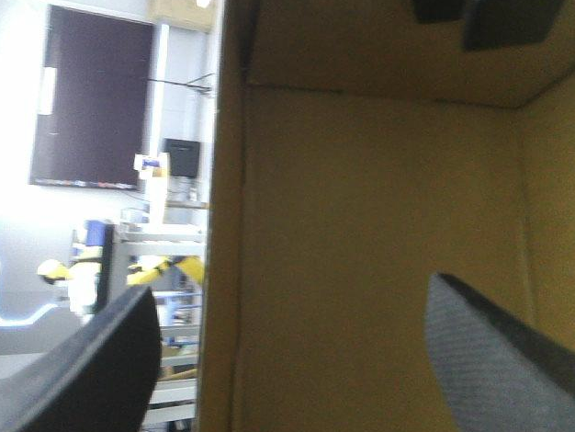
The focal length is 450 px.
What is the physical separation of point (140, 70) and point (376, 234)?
207.89 inches

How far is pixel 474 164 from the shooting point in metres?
0.276

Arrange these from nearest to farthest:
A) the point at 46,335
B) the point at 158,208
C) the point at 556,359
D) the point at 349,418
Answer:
the point at 556,359, the point at 349,418, the point at 158,208, the point at 46,335

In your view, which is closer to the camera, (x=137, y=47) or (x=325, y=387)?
(x=325, y=387)

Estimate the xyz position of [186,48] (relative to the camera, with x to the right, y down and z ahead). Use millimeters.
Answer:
(-1207, -1998, 5336)

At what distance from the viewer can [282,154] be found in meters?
0.251

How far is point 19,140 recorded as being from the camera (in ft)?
14.988

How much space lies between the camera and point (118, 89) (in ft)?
16.179

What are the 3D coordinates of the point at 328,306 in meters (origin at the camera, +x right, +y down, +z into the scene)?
(0.021, 0.047, 0.241)

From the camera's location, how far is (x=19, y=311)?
4.395 m

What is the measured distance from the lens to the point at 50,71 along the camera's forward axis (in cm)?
468.3

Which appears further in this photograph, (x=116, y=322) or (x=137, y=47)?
(x=137, y=47)

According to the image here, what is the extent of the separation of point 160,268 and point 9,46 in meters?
3.213

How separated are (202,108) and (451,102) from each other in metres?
5.533

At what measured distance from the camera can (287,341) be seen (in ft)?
0.766

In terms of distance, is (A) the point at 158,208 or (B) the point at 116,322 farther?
(A) the point at 158,208

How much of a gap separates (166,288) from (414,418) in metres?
4.321

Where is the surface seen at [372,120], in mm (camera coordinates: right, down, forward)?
(50, -56, 266)

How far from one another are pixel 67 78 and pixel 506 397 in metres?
5.418

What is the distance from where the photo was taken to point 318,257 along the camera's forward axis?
0.245m

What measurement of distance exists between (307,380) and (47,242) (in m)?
4.947

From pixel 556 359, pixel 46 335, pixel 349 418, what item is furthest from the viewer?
pixel 46 335

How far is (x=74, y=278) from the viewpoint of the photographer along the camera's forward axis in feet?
7.613
